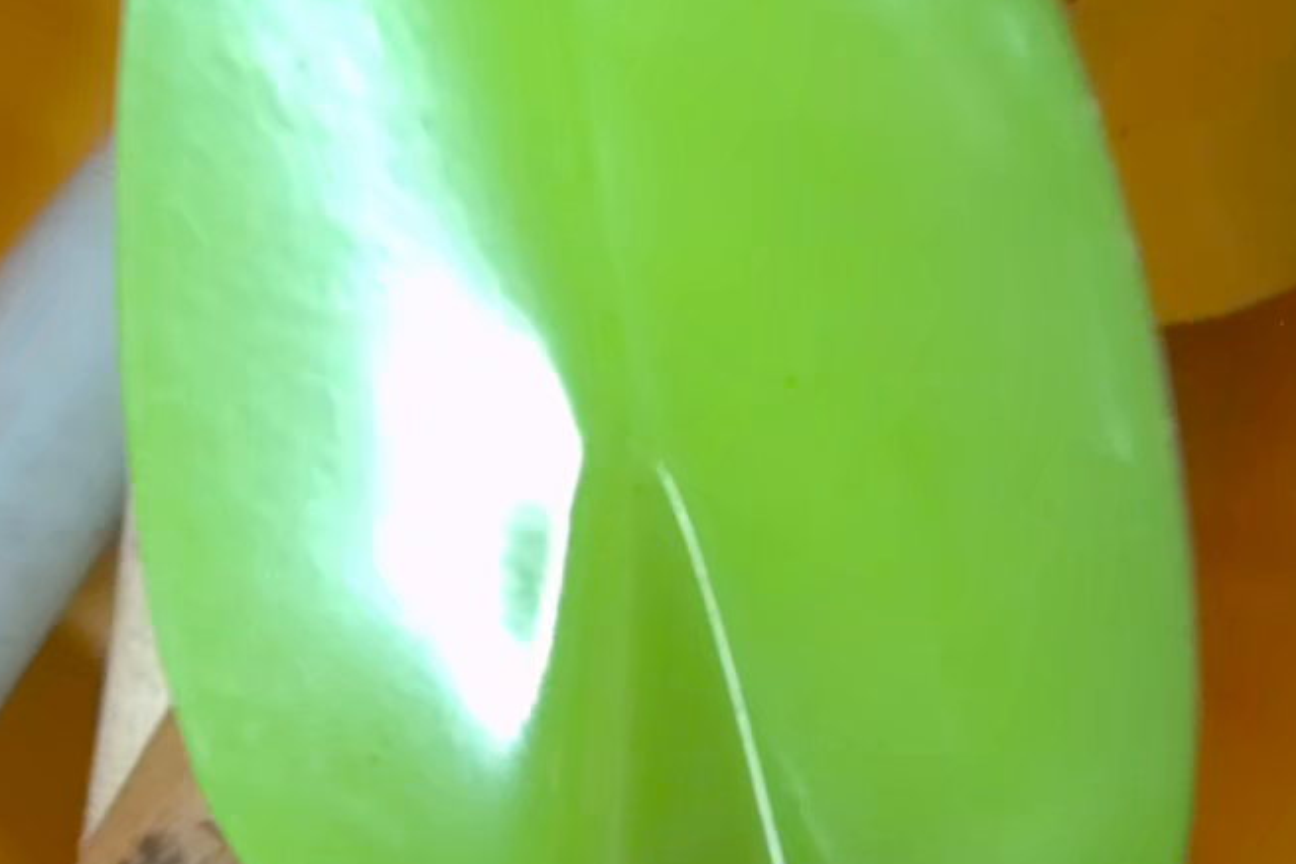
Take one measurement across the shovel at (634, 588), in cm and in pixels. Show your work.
Physical size ~ 6.3 cm
Edges: (160, 642), (1181, 526)
Size in the image = sqrt((1181 - 160)**2 + (642 - 526)**2) = 1028 px
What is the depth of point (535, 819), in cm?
8.0
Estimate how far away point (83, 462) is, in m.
0.135
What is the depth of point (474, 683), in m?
0.080
